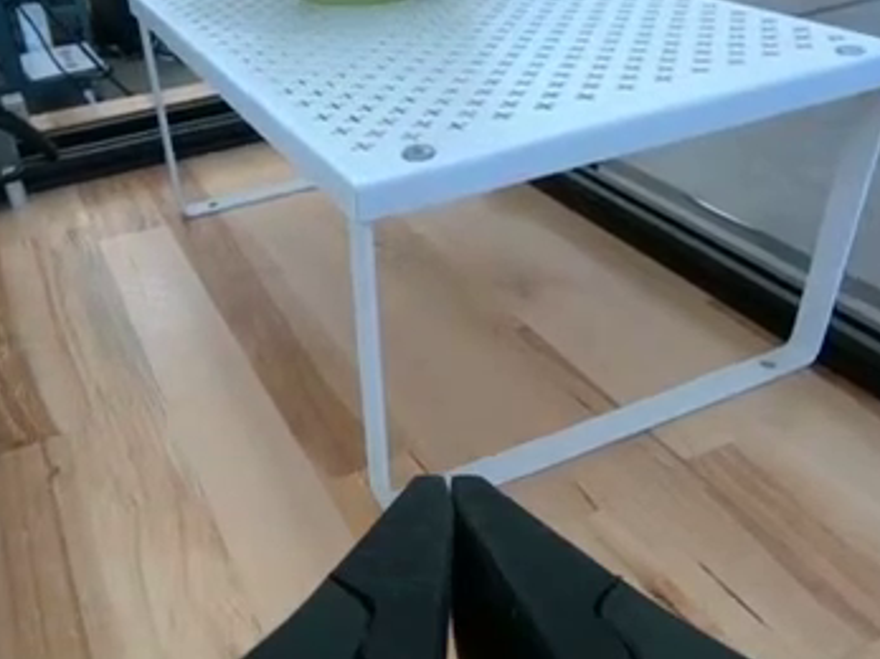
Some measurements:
What's the hand-relative offset to the white perforated rack at pixel (523, 46)?
A: 4.7 cm to the left, 6.0 cm up, 24.8 cm forward
B: 4.7 cm to the right, 6.0 cm up, 24.8 cm forward
C: 4.7 cm to the right, 6.0 cm down, 24.8 cm forward
D: 4.7 cm to the left, 6.0 cm down, 24.8 cm forward
Answer:
B
